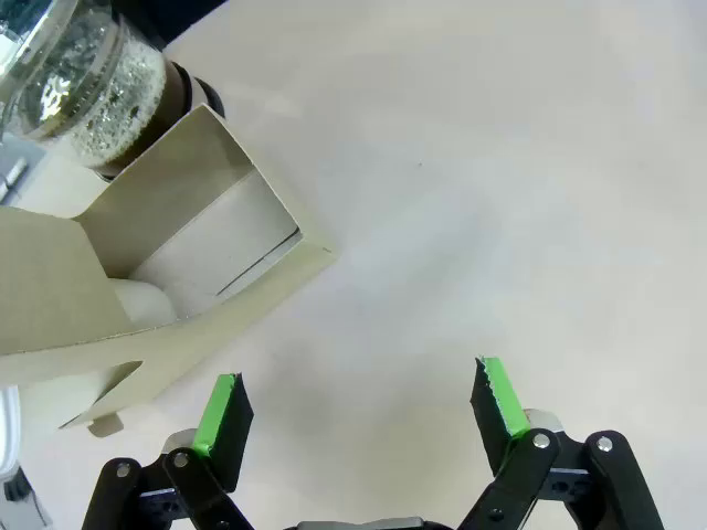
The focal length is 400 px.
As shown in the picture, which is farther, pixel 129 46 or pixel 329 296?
pixel 329 296

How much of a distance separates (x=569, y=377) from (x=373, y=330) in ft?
0.422

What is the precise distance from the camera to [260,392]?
0.803ft

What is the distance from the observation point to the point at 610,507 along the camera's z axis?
0.063 meters

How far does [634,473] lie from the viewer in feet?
0.224

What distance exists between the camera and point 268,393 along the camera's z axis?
244 millimetres

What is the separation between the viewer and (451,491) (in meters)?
0.223

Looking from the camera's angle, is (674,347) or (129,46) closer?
(129,46)

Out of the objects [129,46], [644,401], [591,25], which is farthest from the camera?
[591,25]

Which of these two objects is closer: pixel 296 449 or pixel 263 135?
pixel 296 449

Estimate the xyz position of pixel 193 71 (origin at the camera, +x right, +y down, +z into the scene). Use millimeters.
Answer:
(-127, -160, 276)

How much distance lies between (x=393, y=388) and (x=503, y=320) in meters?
0.078

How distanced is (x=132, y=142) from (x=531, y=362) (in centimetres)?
26.6

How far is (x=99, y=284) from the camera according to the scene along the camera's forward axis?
0.165 m

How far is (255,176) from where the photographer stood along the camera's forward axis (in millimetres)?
258

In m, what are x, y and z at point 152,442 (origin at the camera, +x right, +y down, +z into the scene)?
(-0.147, 0.126, 0.251)

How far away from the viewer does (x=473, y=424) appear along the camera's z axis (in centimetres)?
22.6

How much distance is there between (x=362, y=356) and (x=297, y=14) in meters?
0.260

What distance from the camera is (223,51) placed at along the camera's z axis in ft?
0.900

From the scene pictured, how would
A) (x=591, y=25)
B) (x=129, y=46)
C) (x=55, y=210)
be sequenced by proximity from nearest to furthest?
(x=129, y=46) → (x=591, y=25) → (x=55, y=210)

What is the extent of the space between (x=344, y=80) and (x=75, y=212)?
0.244m

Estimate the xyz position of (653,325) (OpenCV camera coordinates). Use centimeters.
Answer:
(20.3, 3.7, 21.5)

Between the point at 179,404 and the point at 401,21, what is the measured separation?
0.320 m
